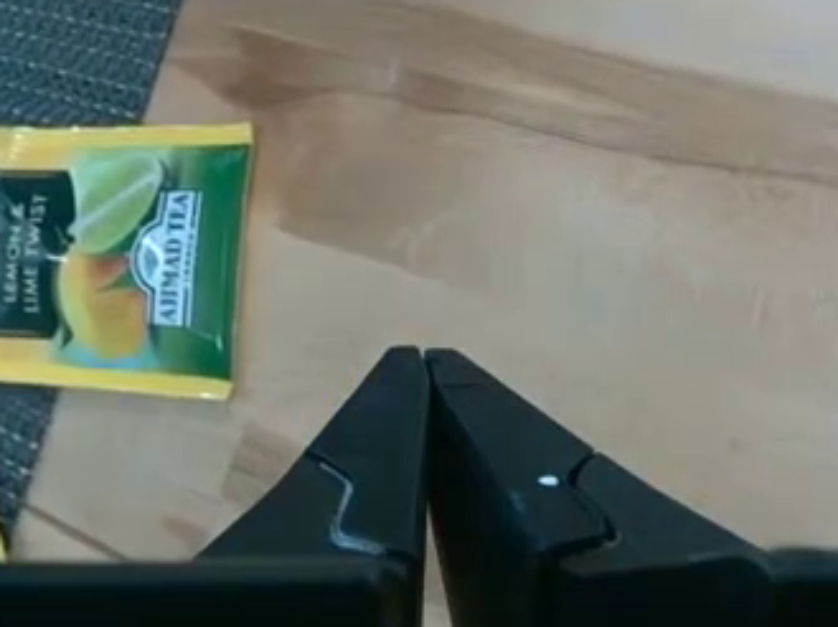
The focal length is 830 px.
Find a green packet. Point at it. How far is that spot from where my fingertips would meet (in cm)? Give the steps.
Where the fingertips would meet: pixel (436, 398), depth ≈ 10.9 cm
Green packet: pixel (105, 280), depth ≈ 20.7 cm
Ahead = object depth - fingertip depth = 20.7 - 10.9 = 9.8 cm
Right of the fingertips ≈ -7.3 cm
Down from the fingertips ≈ -1.3 cm
Straight-line distance = √(ahead² + right² + down²) = √(9.8² + (-7.3)² + (-1.3)²) = 12.3 cm
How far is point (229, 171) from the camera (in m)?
0.199
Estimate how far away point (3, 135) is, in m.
0.225
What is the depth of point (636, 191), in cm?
16.6
